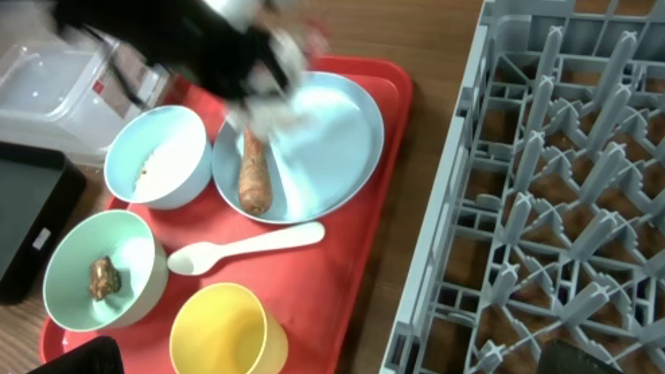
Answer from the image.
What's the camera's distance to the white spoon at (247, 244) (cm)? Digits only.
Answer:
42.0
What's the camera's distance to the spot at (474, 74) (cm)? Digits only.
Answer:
34.7
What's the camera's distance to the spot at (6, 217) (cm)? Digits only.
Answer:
52.4
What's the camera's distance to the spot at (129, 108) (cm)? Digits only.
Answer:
52.3
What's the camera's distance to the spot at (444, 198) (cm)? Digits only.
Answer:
31.2
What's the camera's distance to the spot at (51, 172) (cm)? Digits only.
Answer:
54.2
